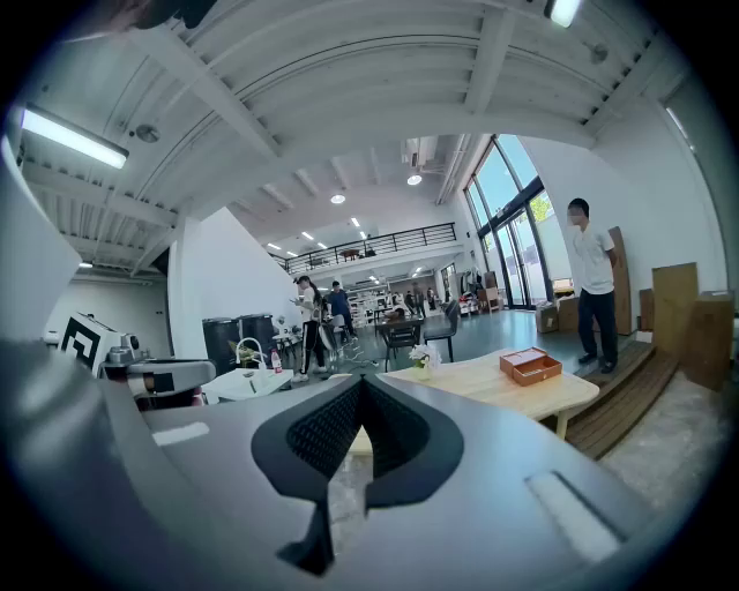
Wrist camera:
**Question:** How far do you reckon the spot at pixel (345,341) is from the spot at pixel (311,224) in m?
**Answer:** 5.17

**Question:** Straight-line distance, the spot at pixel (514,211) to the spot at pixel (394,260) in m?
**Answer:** 4.22

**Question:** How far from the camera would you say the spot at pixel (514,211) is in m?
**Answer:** 3.13

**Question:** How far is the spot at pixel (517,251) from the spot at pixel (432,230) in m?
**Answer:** 3.45

